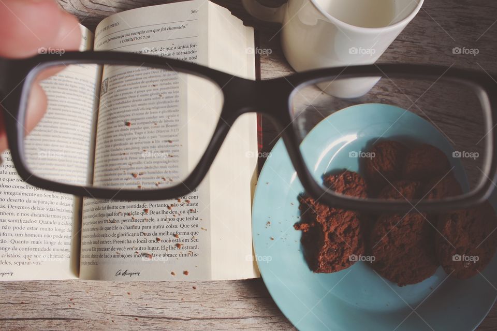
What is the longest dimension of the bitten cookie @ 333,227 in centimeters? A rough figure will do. 7 cm
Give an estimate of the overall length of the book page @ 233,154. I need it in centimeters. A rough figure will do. 20 cm
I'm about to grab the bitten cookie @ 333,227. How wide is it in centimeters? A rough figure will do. 5 cm
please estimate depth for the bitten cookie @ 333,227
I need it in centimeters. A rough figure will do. 30 cm
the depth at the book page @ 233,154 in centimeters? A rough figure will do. 31 cm
